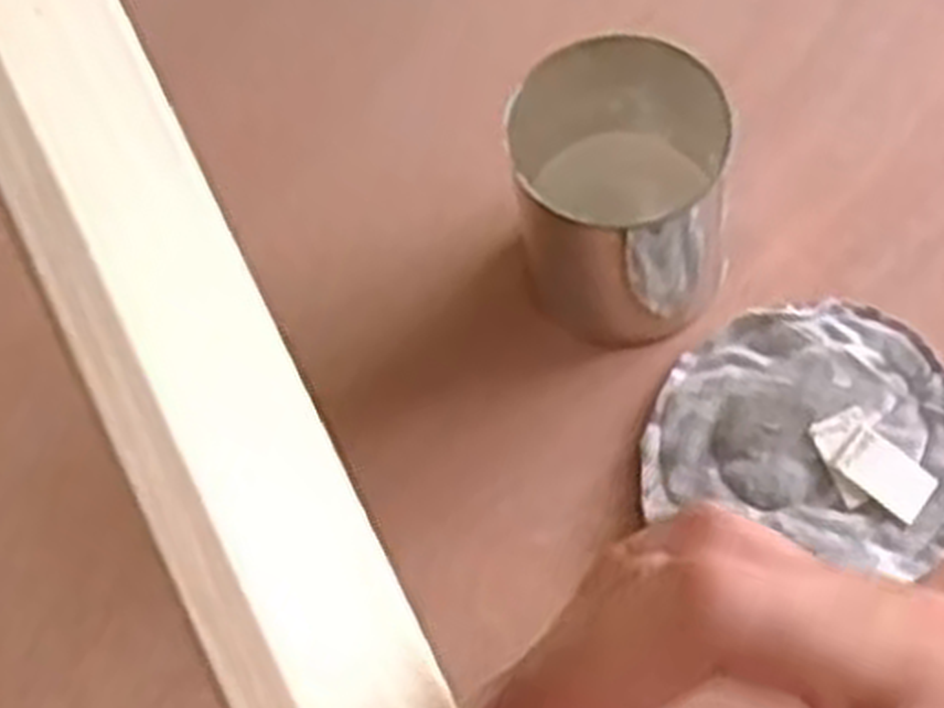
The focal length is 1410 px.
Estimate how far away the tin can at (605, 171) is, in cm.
66.5
